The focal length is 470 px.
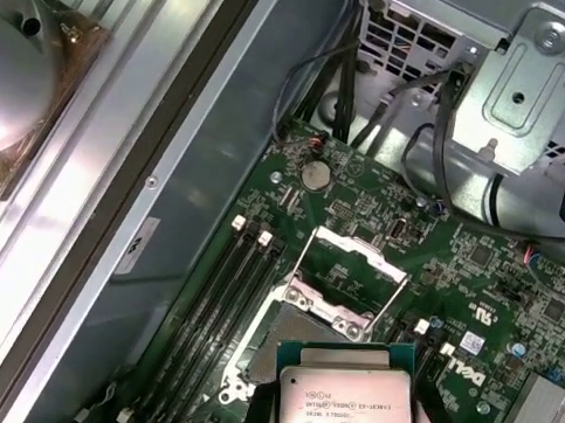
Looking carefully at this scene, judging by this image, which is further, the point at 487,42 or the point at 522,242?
the point at 522,242

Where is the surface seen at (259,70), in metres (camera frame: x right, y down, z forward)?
(-0.012, -0.071, 0.235)

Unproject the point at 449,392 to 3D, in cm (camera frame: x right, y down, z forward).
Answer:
(11.0, 11.9, 29.9)

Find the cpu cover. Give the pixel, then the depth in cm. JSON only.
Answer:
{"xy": [348, 268], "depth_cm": 31.3}

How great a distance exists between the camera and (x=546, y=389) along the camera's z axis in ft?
0.931

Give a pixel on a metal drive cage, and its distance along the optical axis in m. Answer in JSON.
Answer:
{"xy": [528, 78], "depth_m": 0.235}

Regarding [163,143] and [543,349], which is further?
[543,349]

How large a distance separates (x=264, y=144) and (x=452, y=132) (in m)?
0.131

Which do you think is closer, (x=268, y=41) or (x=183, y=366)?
(x=268, y=41)

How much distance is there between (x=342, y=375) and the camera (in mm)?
144

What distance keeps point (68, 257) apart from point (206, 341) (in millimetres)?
159

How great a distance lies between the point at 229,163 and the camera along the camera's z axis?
0.899ft

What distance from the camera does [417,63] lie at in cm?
29.9

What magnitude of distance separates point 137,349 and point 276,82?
0.200 metres

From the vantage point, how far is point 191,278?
0.321m

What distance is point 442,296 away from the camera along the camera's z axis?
0.306 meters

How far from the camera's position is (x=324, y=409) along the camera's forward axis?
0.473 ft

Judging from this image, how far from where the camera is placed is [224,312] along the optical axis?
31.5cm
